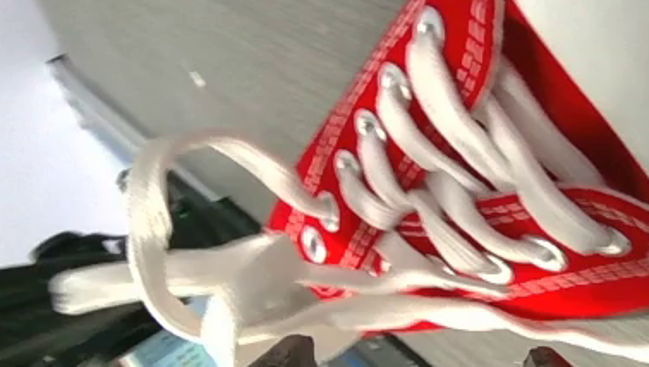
farther from camera: the spot at (337, 144) or the spot at (594, 12)?
Answer: The spot at (337, 144).
The spot at (260, 312) farther than the spot at (577, 30) by?
Answer: 55 mm.
Estimate the distance from the camera to the spot at (606, 83).
Answer: 107 mm.
Now find how far the spot at (16, 9) is from the spot at (606, 83).
Answer: 727 mm.
Give the depth of the spot at (16, 9) relative to the camera.
Answer: 745 mm.
Along the viewing direction, how far away is the spot at (19, 211)?
Answer: 822 mm.
I'd like to know the distance between the spot at (19, 211) and the spot at (594, 12).
Answer: 802 mm.
